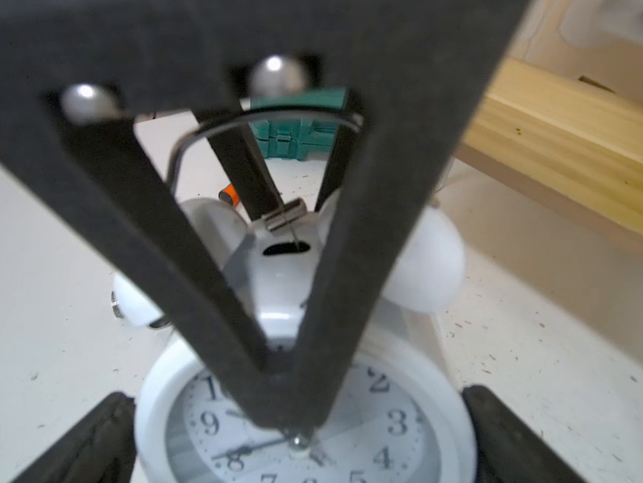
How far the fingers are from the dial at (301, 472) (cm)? 1.6
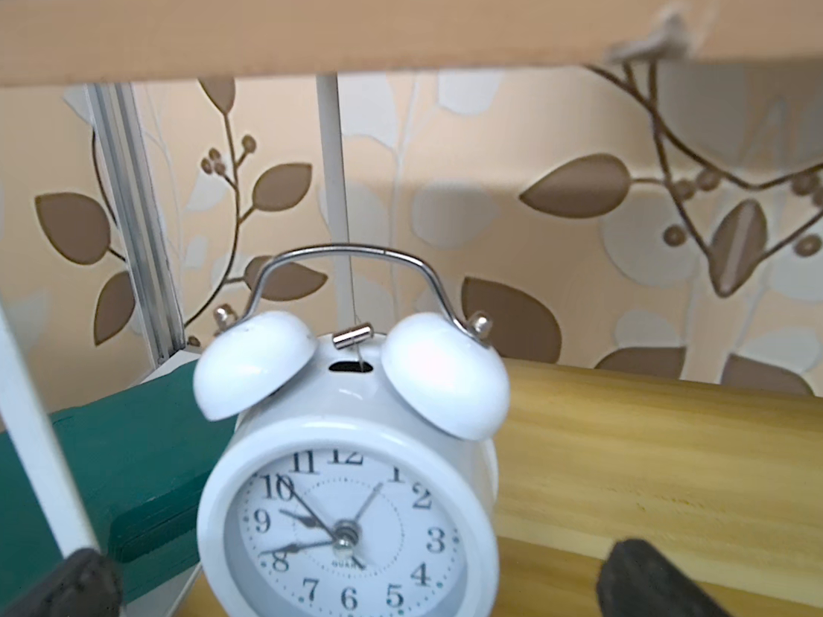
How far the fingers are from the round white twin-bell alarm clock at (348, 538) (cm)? 5.0
